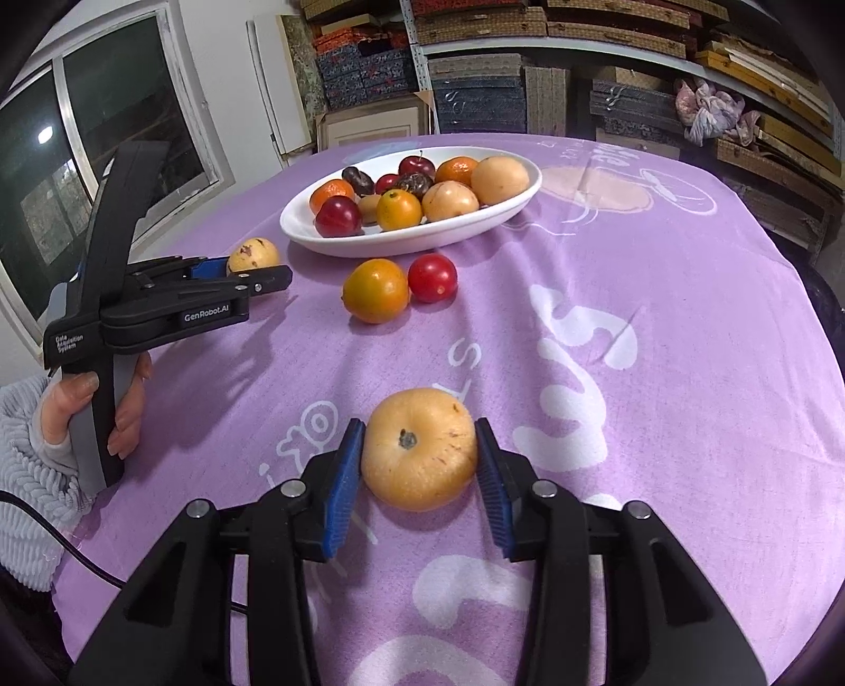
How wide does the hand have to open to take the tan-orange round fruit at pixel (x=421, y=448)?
0.038 m

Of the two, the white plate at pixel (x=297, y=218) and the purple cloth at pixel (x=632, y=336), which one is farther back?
the white plate

